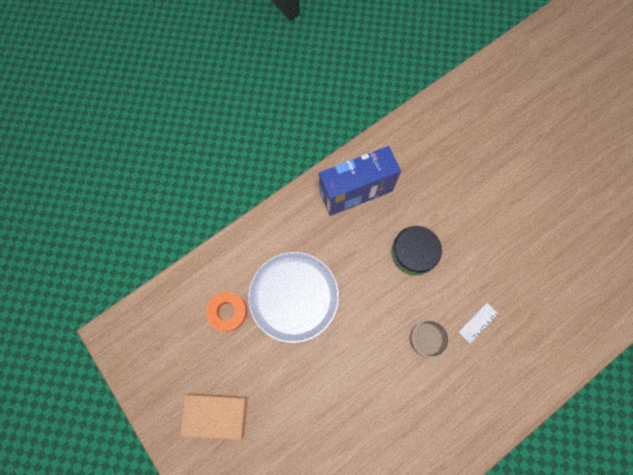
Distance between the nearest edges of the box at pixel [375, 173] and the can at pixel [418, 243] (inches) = 3.1
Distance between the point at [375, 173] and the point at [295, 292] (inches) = 9.8
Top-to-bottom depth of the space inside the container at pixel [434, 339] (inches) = 1.2
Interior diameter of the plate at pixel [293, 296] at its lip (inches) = 6.0
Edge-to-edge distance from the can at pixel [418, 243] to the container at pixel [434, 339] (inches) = 3.1
